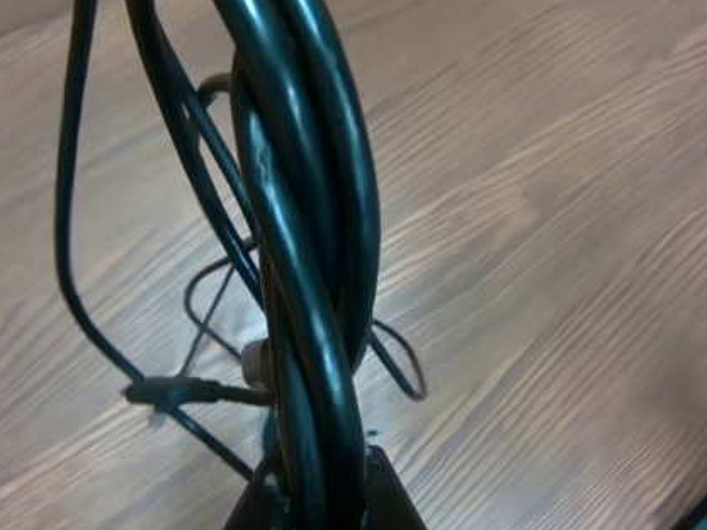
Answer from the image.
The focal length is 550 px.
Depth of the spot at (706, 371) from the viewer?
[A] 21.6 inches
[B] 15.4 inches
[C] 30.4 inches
[A]
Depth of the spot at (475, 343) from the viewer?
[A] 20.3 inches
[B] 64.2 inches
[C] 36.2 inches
[A]
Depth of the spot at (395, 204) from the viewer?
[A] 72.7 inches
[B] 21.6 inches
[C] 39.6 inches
[B]
